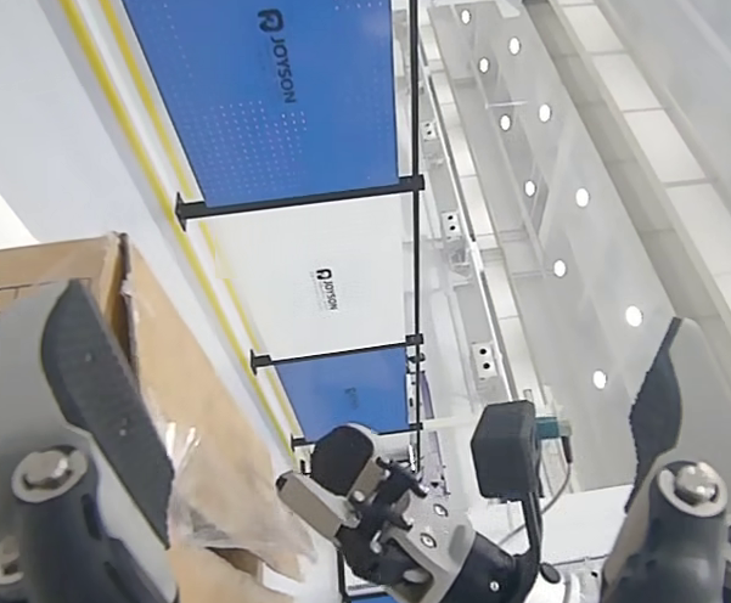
Query: What's the camera's distance to point column 577, row 99?
Result: 7.19 m
Query: In this image, which is closer: point column 304, row 433 or point column 532, row 203?
Result: point column 304, row 433
Query: Which lies at a shorter distance from the camera: point column 496, row 220 or point column 277, row 134?
Result: point column 277, row 134
Query: Depth reading at point column 309, row 139?
Result: 2.50 m
Query: Along the viewing direction, how far away is point column 217, row 293?
Result: 3.17 m
Query: How far off is point column 304, row 433 from point column 496, row 220?
Result: 4.14 m
